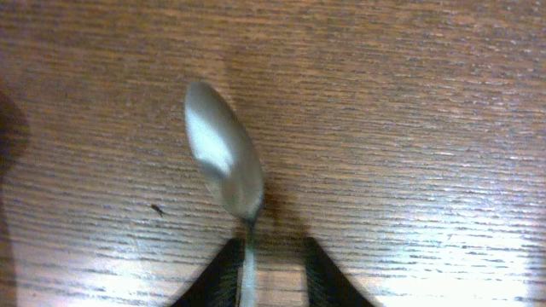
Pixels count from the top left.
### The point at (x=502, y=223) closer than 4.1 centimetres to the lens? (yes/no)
no

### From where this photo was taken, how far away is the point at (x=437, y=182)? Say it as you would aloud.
nine centimetres

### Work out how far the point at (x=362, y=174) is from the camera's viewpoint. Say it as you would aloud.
nine centimetres

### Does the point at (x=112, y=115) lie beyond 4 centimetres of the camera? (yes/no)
yes

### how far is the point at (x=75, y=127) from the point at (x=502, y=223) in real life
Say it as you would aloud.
fifteen centimetres

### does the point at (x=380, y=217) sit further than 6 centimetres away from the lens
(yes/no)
yes

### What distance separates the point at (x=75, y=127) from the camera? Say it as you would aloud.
nine centimetres

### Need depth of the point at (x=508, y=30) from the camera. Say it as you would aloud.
eight centimetres

